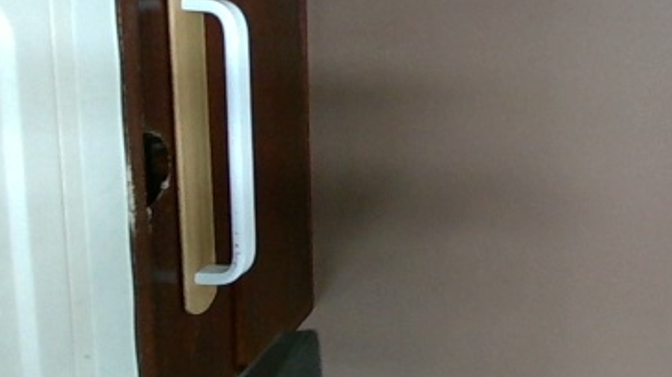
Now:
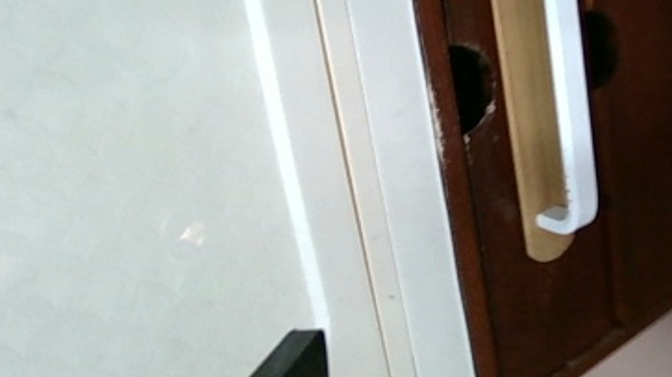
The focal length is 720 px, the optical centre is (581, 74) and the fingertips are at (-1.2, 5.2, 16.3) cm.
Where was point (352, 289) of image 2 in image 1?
[59, 351]
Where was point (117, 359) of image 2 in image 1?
out of view
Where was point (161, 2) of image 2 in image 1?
out of view
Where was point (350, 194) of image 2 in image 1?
[65, 264]
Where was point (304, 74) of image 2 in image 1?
[41, 157]
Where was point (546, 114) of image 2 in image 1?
[206, 188]
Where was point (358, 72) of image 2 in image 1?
[79, 155]
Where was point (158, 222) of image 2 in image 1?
out of view
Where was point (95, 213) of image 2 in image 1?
out of view
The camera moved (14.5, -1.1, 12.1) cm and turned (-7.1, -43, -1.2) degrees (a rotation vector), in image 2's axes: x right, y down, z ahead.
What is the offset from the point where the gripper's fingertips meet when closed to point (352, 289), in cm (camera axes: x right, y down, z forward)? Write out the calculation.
Match in image 1: (59, 351)
Lens distortion: small
Corrected for the turn = (59, 351) rotated by (7.1, 43, 1.2) degrees = (673, 206)
Disparity in x = 673 - 352 = 321 px
Pixels from centre = 673 - 581 = 92 px
Depth = (focal length * move right - pixels from centre * move ahead) / disparity = (720 * 14.5 - 92 * 12.1) / 321 = (10440 - 1113.2) / 321 = 9326.8 / 321 = 29.1 cm
Right of the camera = (x - centre x) * depth / focal length = (352 - 581) * 29.1 / 720 = -9.3 cm
Down from the camera = (y - centre y) * depth / focal length = (289 - 74) * 29.1 / 720 = 8.7 cm
Offset = (right, down, depth) - fingertips = (-9.3, 8.7, 29.1) - (-1.2, 5.2, 16.3) = (-8.1, 3.5, 12.8) cm
If I closed now, would that point be between the fingertips? no
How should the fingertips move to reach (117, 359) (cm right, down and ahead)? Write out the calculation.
Match in image 1: out of view, so can't triangulate
Depth: about 23.9 cm
Right of the camera: about -15.5 cm
Down from the camera: about 9.6 cm
Offset = (right, down, depth) - fingertips = (-15.5, 9.6, 23.9) - (-1.2, 5.2, 16.3) = (-14.3, 4.4, 7.6) cm
If I closed now, would that point be between the fingertips? no
